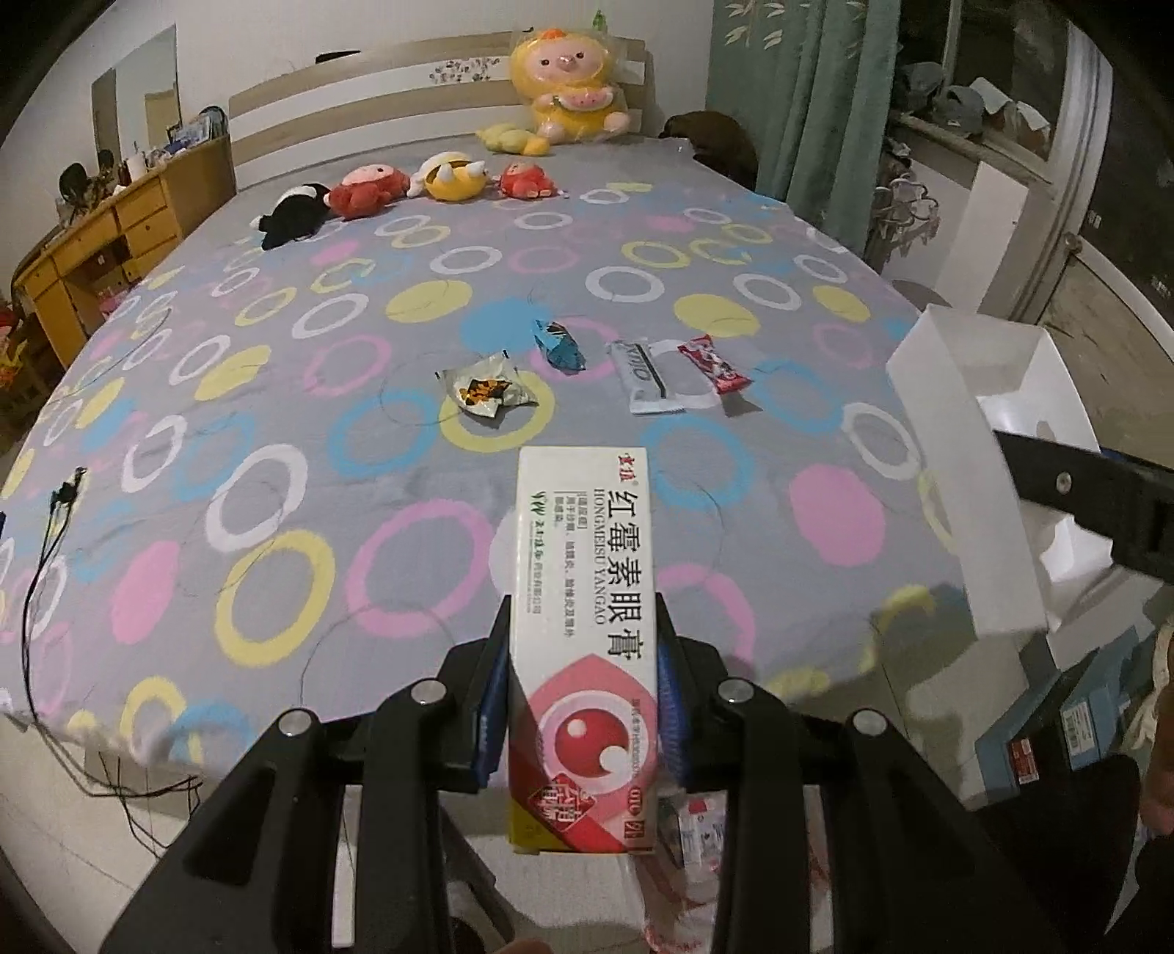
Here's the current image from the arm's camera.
The vertical direction in the picture that takes the ointment box at <584, 646> to the red wrapper at <716, 364> is up.
Along the camera's depth axis, the red wrapper at <716, 364> relative to the ointment box at <584, 646> is farther.
the depth move for the silver snack wrapper at <485, 390> to reach the ointment box at <584, 646>, relative to the camera, is closer
